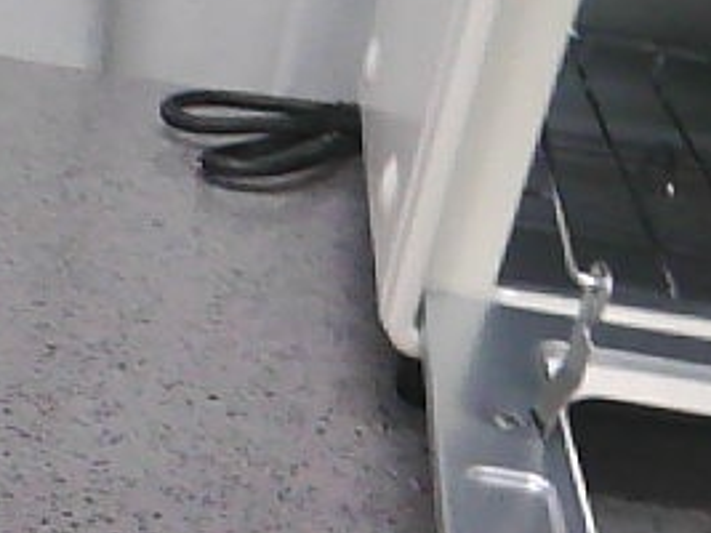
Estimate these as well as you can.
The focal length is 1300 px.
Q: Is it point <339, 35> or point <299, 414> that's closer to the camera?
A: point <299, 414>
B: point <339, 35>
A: A: point <299, 414>
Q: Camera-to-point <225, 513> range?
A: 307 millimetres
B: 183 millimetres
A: A: 307 millimetres
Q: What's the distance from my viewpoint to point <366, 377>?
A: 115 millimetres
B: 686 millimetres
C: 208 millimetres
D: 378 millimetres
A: D: 378 millimetres
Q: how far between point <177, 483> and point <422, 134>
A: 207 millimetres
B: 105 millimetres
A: B: 105 millimetres
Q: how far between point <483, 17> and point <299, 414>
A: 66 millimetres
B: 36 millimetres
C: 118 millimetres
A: C: 118 millimetres
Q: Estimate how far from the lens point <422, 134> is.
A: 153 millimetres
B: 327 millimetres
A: B: 327 millimetres
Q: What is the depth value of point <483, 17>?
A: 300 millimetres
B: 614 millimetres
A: A: 300 millimetres
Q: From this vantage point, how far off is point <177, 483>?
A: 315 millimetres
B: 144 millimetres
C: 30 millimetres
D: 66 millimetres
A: A: 315 millimetres
